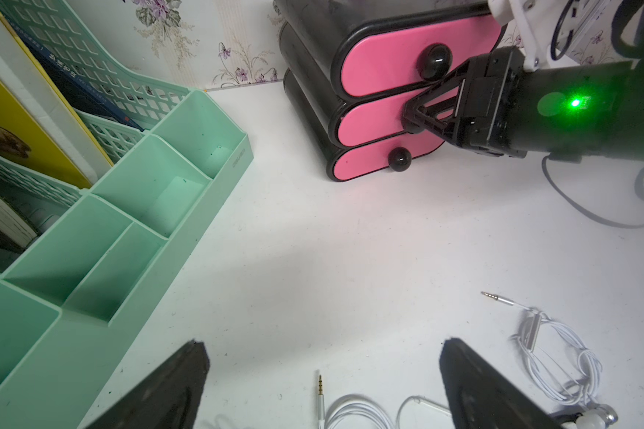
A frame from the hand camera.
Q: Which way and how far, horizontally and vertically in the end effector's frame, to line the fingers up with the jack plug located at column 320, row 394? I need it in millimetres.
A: Left 4 mm / down 150 mm.
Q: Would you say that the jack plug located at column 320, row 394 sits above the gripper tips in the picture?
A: No.
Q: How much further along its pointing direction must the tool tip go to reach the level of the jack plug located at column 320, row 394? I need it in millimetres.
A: Approx. 67 mm.
